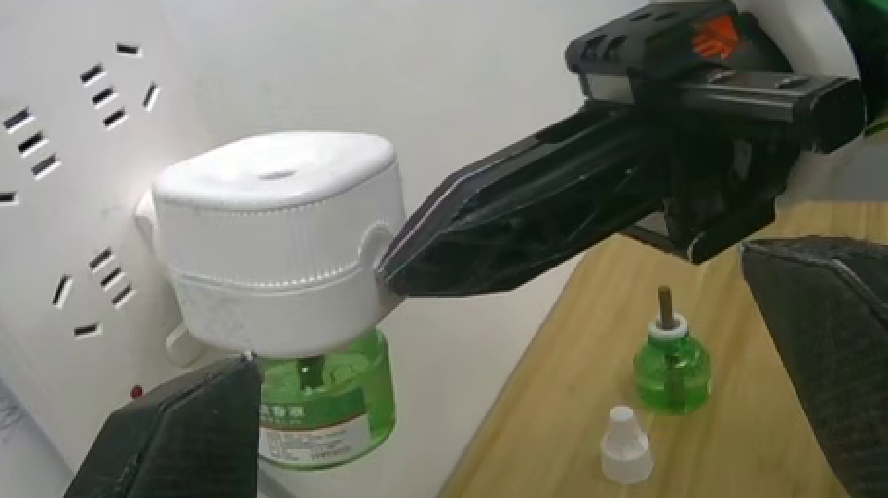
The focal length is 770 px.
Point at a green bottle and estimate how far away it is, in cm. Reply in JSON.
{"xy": [674, 364], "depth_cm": 48.4}
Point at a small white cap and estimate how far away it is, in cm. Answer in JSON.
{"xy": [626, 446], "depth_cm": 45.1}
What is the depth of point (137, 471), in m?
0.072
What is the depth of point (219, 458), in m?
0.089
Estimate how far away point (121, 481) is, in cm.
7.1
